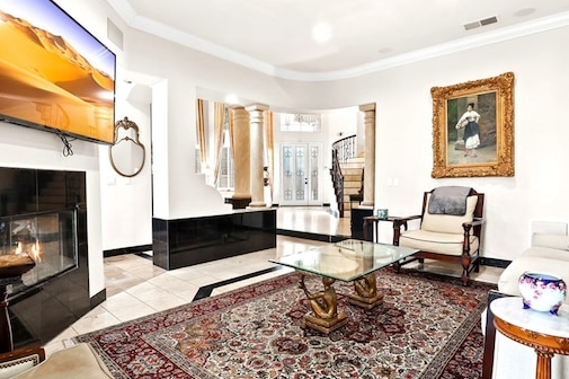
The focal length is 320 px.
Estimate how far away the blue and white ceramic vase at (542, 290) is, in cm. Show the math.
Edges: (519, 290), (566, 290)
True size ≈ 19.1 cm
Size in the image = 566 − 519 = 47 px
Distance = focal length × true size ÷ size in the image = 320 × 19.1 ÷ 47 = 130.0 cm
